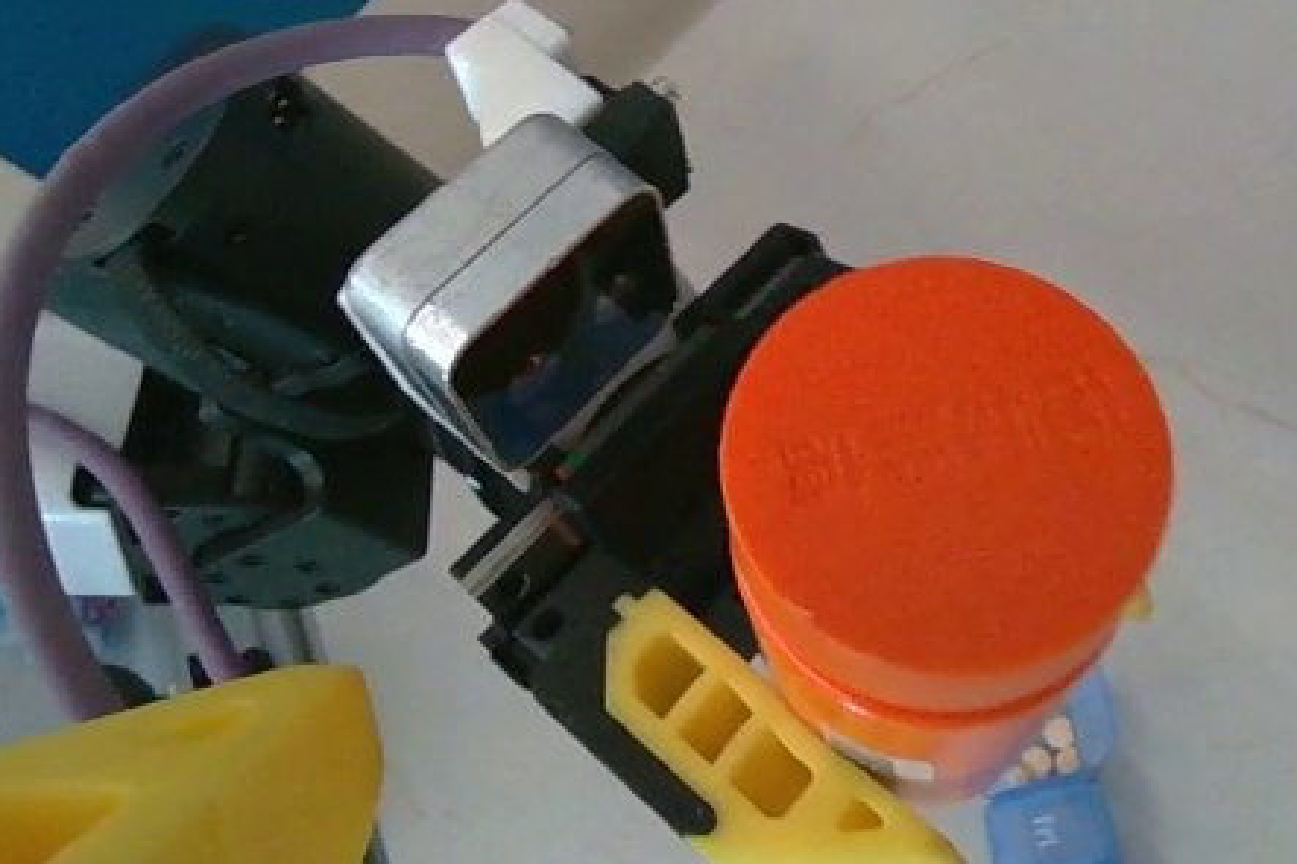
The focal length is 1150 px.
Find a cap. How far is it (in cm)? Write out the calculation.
Position in the image: (941, 434)
Endpoints: (721, 484), (1169, 484)
Apparent size = 1169 - 721 = 448 px
Actual size ≈ 4.7 cm
Depth = focal length × actual size / apparent size = 1150 × 4.7 / 448 = 12.1 cm
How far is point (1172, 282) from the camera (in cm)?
48.3
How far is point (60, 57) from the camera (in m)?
0.624
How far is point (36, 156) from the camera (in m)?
0.643
